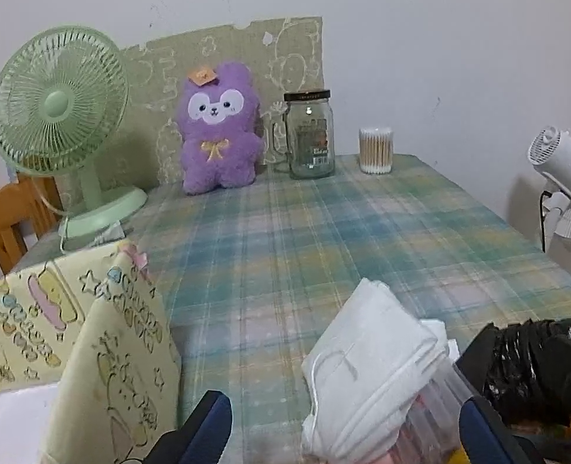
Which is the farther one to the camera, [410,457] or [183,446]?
[410,457]

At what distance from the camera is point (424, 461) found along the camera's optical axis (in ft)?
0.400

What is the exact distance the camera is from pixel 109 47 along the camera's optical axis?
422mm

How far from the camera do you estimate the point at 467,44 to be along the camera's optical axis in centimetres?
58.9

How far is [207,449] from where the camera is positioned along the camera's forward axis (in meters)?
0.087

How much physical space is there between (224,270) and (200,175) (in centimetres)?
26.7

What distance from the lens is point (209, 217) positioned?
478 mm

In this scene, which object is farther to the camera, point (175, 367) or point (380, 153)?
point (380, 153)

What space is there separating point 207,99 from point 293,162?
0.179 metres

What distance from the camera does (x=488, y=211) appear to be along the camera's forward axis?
40.6 centimetres

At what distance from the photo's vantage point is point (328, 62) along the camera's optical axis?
60.8 centimetres

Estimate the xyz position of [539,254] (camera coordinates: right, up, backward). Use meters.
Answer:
(0.256, -0.013, -0.303)

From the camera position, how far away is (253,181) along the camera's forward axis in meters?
0.597

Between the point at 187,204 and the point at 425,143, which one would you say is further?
the point at 425,143

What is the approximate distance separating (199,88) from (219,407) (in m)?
0.563

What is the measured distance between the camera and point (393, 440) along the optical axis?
0.128 metres

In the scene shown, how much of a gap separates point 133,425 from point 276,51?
0.619m

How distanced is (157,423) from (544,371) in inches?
6.81

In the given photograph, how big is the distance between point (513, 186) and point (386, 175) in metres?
0.402

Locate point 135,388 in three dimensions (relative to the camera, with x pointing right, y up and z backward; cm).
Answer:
(-7.0, -6.6, -14.1)

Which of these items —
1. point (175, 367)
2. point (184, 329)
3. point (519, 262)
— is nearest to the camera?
point (175, 367)

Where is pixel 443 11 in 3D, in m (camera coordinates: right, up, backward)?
(0.276, 0.449, -0.562)

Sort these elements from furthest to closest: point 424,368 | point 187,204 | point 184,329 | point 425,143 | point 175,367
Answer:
point 425,143 > point 187,204 > point 184,329 > point 175,367 > point 424,368
